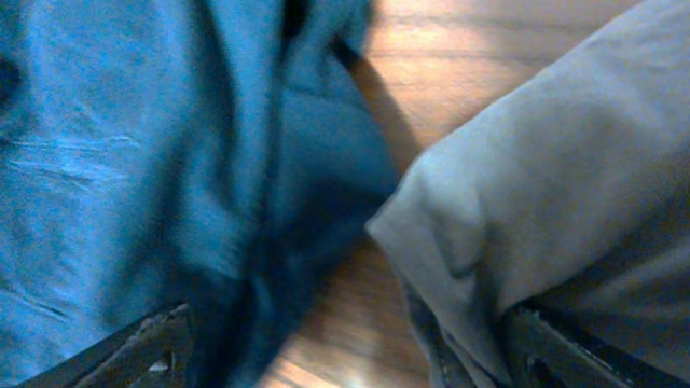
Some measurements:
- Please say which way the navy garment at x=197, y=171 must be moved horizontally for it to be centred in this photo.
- right
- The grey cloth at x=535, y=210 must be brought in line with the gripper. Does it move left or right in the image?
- left
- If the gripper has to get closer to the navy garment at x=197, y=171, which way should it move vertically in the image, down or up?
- up
